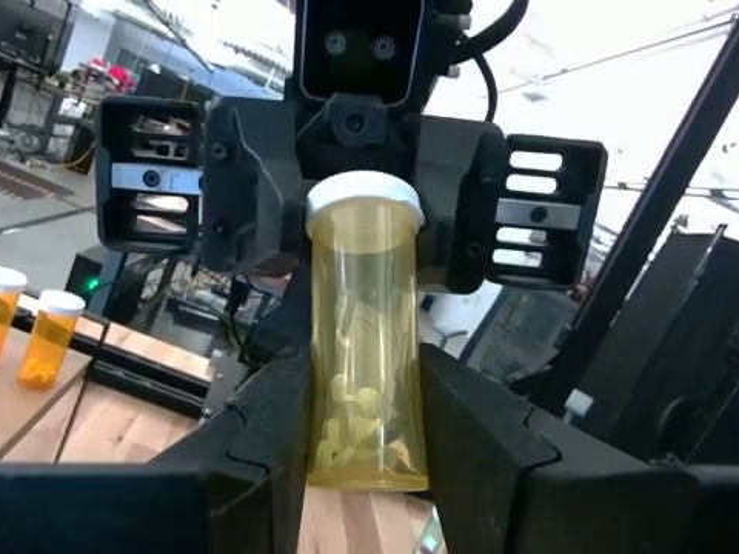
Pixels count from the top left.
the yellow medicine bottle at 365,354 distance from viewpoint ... 9.7 centimeters
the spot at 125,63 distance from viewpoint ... 464.8 centimeters
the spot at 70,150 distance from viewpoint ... 496.2 centimeters
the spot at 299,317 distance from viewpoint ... 64.7 centimeters
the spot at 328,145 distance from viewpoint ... 18.4 centimeters
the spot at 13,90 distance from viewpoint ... 473.1 centimeters
